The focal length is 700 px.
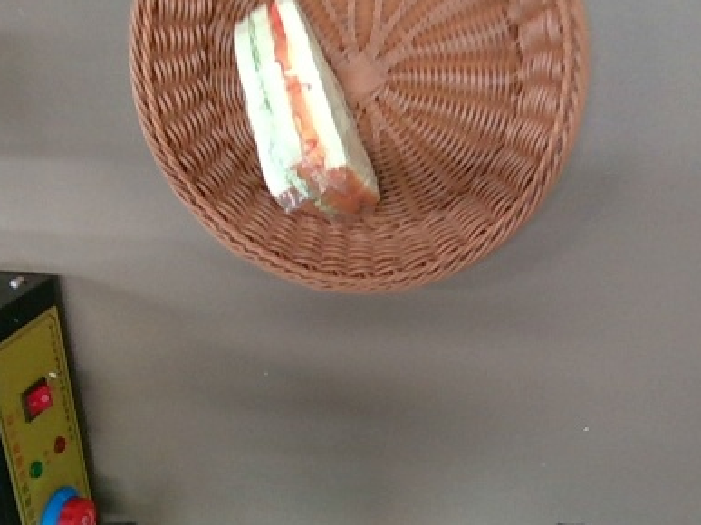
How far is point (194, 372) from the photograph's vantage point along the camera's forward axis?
61.6cm

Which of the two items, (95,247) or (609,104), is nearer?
(609,104)

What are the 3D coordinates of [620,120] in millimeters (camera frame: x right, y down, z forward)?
(190, -100, 488)

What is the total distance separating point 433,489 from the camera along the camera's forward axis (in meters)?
0.614

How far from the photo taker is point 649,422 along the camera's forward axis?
1.828ft

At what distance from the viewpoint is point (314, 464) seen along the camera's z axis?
0.626 m

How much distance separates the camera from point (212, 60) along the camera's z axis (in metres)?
0.516

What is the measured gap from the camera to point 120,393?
636mm

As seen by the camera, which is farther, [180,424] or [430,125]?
[180,424]

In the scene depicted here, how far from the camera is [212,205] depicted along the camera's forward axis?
1.680 feet

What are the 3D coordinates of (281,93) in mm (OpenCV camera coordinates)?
(-41, -101, 435)

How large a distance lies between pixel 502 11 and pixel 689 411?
13.63 inches

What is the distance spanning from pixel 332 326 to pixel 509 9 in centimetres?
27.4

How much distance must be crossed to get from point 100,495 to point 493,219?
46.5cm

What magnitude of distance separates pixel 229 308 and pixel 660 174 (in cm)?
35.2

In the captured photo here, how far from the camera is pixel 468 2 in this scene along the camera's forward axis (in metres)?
0.475

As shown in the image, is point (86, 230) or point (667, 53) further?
point (86, 230)
